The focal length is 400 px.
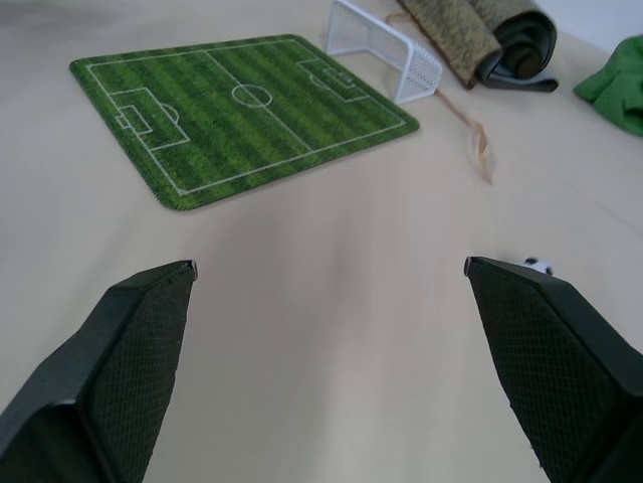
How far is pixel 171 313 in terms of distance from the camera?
0.280ft

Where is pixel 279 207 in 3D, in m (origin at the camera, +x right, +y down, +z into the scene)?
(-0.021, -0.020, 0.244)

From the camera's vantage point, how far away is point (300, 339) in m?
0.185

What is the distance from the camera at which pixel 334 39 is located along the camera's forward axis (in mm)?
421

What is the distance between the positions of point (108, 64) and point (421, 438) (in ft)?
1.157

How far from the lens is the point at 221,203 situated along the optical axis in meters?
0.239

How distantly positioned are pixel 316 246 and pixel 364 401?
9.0cm

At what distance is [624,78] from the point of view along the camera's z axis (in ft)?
1.350

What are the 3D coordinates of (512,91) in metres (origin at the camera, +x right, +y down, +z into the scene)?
(0.221, -0.166, 0.436)

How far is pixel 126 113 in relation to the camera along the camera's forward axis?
11.22 inches

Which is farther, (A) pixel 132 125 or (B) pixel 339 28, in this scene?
(B) pixel 339 28

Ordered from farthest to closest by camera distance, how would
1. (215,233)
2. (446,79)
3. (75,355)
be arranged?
(446,79) > (215,233) > (75,355)

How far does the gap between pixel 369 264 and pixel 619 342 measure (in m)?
0.163

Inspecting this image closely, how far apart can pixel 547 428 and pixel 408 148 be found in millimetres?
271

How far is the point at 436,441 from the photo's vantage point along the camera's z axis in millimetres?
159

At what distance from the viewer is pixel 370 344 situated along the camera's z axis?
188 millimetres

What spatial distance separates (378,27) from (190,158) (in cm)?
21.4

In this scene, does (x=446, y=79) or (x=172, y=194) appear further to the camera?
(x=446, y=79)

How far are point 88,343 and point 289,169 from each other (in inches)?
8.68

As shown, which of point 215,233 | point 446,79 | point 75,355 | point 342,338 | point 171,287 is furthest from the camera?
point 446,79

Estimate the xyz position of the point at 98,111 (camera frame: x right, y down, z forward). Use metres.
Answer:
(-0.155, -0.093, 0.282)

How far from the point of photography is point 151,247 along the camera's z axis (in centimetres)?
20.9

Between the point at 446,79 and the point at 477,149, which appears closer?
the point at 477,149
